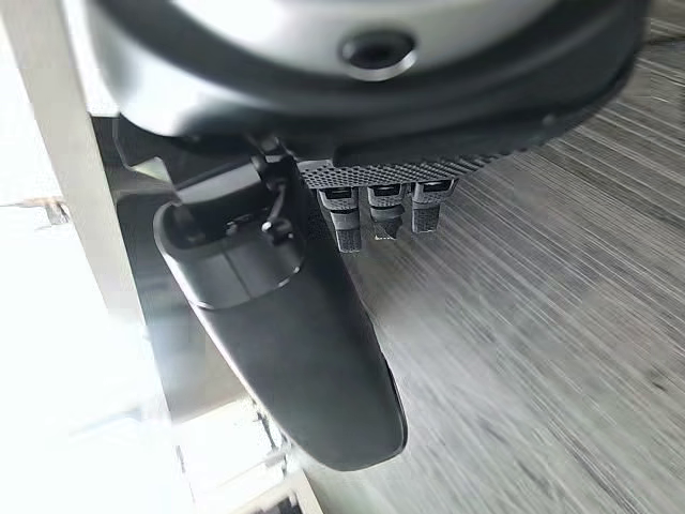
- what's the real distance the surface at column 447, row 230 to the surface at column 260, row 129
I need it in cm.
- Straight line: 75.3 cm.
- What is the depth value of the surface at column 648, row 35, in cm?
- 41.8 cm, roughly.
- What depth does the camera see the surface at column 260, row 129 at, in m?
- Looks like 0.054 m.
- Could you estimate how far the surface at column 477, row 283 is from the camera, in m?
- Close to 0.723 m.
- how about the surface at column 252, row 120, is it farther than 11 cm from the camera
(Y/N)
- N.
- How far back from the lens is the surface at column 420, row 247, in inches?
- It's 33.1 in away.
